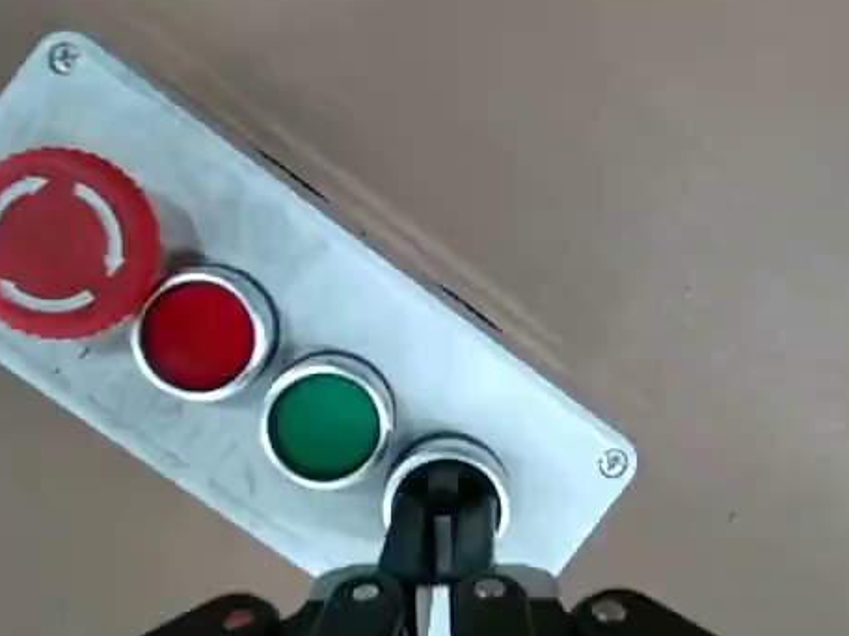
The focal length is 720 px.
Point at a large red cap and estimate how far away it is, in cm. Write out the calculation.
Location: (51, 242)
Opposite edges: (59, 147), (59, 337)
Size in pixels = 337 - 147 = 190 px
Actual size ≈ 3.8 cm
Distance from the camera = focal length × actual size / size in pixels = 720 × 3.8 / 190 = 14.4 cm
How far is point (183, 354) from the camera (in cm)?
15.1
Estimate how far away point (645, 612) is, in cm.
10.1
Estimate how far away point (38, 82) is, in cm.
15.6
